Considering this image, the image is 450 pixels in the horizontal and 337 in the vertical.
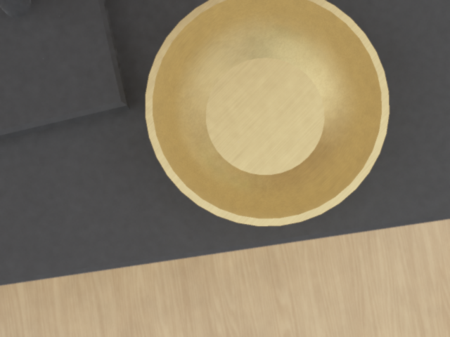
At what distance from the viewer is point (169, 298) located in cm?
107.6

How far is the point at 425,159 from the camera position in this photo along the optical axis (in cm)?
39.9

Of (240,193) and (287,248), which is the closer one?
(240,193)

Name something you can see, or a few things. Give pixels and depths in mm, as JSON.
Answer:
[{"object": "bowl", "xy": [267, 108], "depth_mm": 399}]

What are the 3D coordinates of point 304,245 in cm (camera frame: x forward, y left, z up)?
(108.0, -9.7, -9.4)

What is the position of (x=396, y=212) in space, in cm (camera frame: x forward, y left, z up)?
(39.7, -7.7, -2.0)

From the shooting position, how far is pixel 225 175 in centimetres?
39.2

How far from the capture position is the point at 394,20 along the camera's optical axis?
40.6 centimetres

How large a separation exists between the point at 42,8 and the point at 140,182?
0.089 meters

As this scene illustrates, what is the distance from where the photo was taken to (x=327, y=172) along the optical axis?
38.6cm

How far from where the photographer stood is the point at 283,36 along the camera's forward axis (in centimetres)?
39.5

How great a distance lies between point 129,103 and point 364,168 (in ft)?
0.369

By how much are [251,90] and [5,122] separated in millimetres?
109

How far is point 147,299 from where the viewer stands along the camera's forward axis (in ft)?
3.533

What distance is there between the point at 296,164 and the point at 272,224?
0.043 m

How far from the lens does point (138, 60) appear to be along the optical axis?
0.406 meters

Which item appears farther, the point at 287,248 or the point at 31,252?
the point at 287,248

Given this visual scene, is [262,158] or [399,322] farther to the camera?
[399,322]
